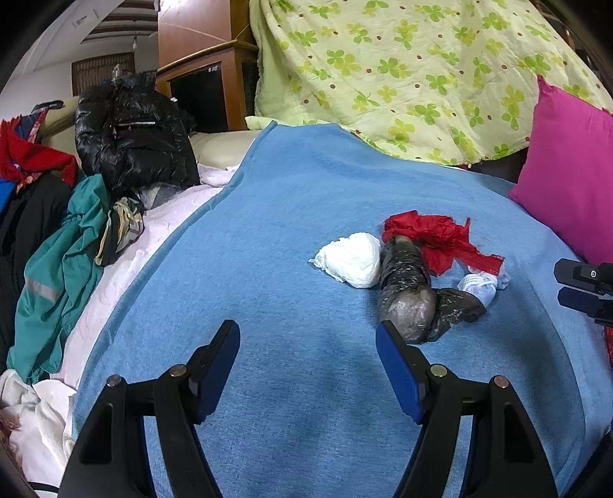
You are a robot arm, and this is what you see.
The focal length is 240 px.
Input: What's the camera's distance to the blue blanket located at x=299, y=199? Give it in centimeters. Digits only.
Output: 39.3
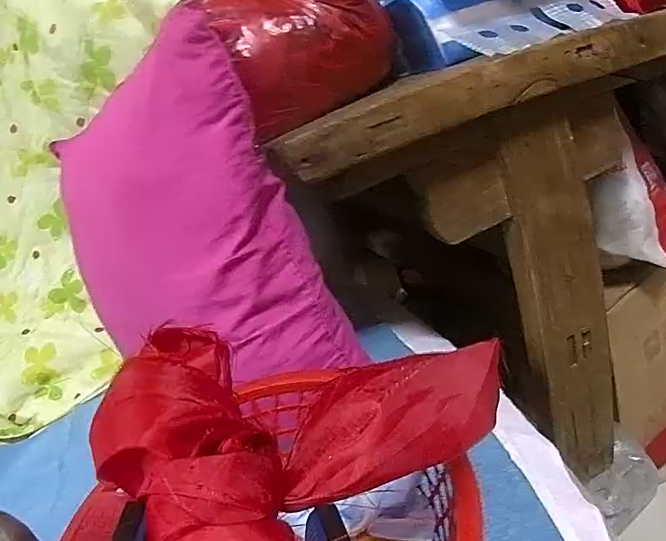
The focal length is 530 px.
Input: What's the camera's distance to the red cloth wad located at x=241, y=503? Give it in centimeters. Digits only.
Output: 10.2
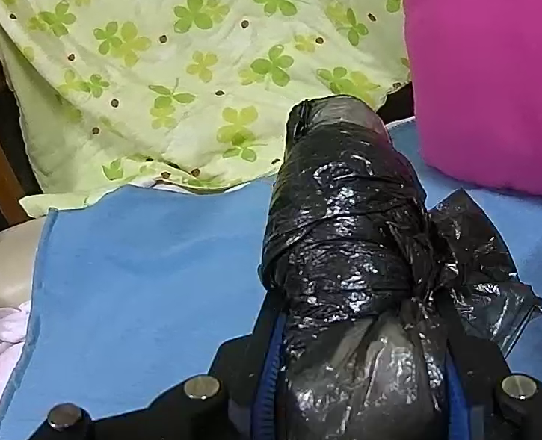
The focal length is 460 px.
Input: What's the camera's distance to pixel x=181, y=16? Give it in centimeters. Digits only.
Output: 100.6
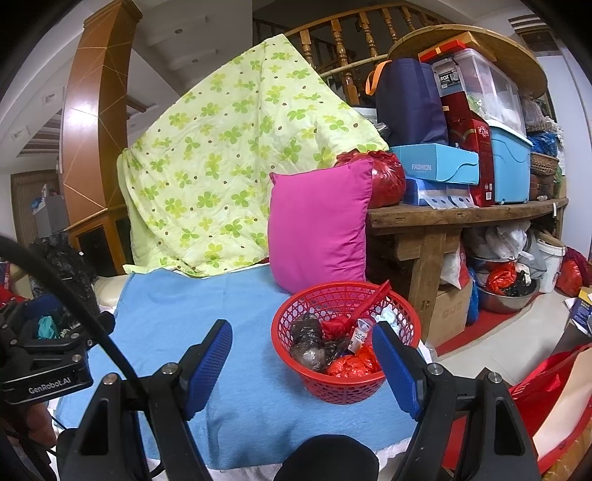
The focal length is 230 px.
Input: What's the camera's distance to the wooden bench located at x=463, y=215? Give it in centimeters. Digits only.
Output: 55.6
